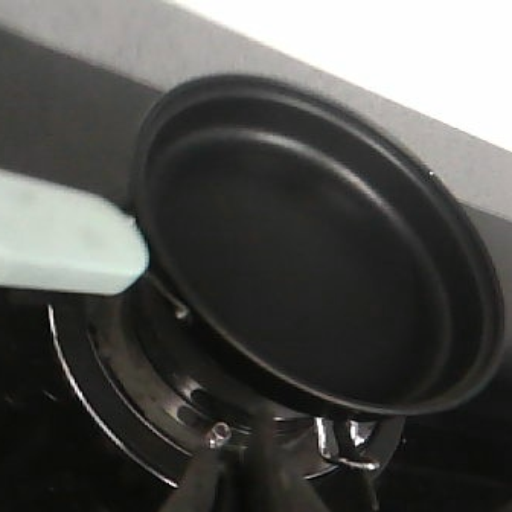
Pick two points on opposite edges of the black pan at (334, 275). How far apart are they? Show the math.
Actual size ~ 15.9 cm
Edge pixels: (141, 131), (483, 381)
Apparent size = sqrt((483 - 141)**2 + (381 - 131)**2) = 424 px
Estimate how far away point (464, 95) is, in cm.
58.7
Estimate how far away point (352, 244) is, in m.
0.347
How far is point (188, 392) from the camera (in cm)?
30.8
